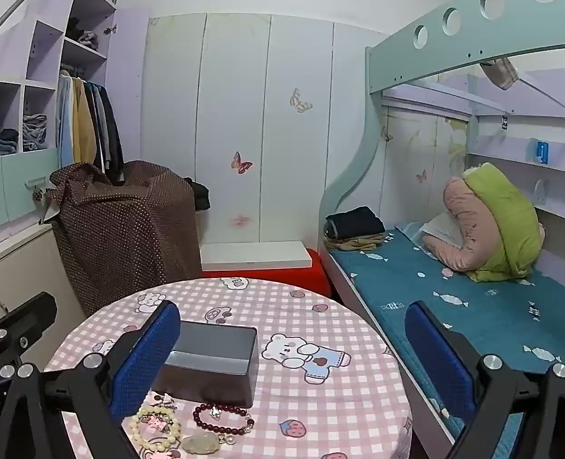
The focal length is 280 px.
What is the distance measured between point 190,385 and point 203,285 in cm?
32.8

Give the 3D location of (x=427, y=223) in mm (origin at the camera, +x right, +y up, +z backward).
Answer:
(857, 31, -1500)

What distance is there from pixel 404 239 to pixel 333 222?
0.53m

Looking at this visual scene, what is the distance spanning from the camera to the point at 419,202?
5.915ft

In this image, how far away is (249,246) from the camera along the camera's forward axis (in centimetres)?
170.7

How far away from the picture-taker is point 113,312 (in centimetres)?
47.9

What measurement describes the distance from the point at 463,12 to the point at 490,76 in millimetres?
255

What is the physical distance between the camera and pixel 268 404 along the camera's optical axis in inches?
12.33

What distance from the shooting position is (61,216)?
85.1 centimetres

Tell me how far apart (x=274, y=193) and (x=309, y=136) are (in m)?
0.41

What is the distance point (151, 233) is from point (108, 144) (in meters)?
0.76

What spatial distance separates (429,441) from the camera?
47.0cm

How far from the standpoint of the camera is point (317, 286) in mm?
1494

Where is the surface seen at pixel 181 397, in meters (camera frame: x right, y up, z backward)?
(-0.138, -0.226, -0.310)

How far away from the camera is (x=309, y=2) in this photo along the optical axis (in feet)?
4.39

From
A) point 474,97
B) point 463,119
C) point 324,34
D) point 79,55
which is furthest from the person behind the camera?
point 463,119

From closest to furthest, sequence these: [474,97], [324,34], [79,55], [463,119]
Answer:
[79,55], [474,97], [324,34], [463,119]

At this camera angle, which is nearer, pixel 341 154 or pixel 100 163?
pixel 100 163

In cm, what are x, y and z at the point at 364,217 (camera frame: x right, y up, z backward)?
(47.2, 6.6, -156.3)

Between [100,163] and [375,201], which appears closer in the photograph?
[100,163]

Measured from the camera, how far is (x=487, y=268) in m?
1.12

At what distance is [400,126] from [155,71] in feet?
5.22
